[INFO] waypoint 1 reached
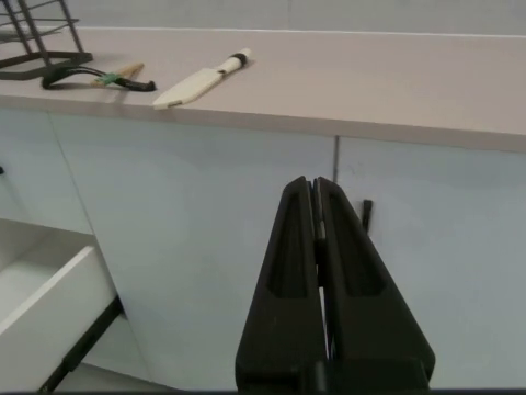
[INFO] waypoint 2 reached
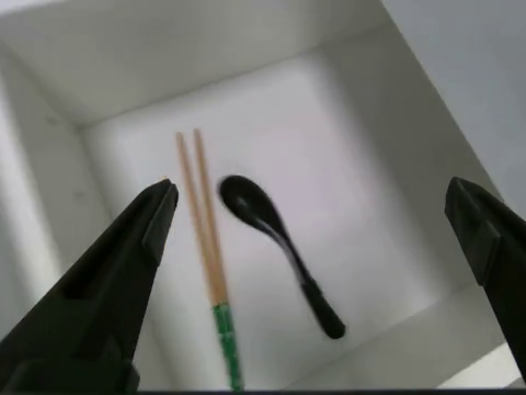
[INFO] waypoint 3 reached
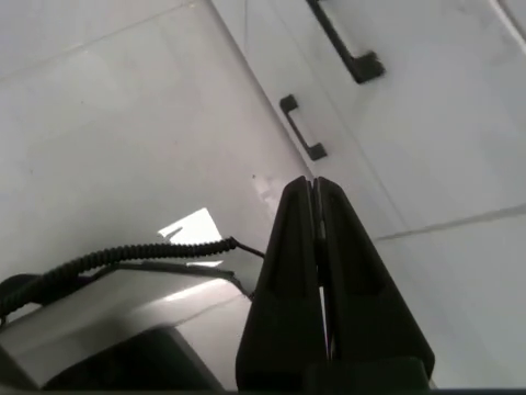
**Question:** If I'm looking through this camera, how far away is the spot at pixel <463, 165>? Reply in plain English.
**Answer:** From where the picture was taken, the spot at pixel <463, 165> is about 9.4 in away.

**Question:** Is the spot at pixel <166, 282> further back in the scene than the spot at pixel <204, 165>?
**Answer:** No

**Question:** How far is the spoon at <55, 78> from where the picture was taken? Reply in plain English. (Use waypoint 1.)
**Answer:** The range from the camera to the spoon at <55, 78> is 19.9 in.

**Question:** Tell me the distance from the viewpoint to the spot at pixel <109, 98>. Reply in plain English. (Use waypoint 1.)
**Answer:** From where the picture was taken, the spot at pixel <109, 98> is about 18.2 in away.

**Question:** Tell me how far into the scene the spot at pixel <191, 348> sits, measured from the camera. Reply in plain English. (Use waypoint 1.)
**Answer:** The camera is separated from the spot at pixel <191, 348> by 28.4 in.

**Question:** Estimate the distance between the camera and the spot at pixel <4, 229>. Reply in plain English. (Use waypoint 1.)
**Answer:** The spot at pixel <4, 229> has a depth from the camera of 31.9 in.

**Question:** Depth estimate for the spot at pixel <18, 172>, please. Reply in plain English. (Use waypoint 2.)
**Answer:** From where the picture was taken, the spot at pixel <18, 172> is about 7.3 in away.

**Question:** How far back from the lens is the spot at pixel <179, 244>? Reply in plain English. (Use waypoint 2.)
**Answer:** The spot at pixel <179, 244> is at a depth of 12.4 in.

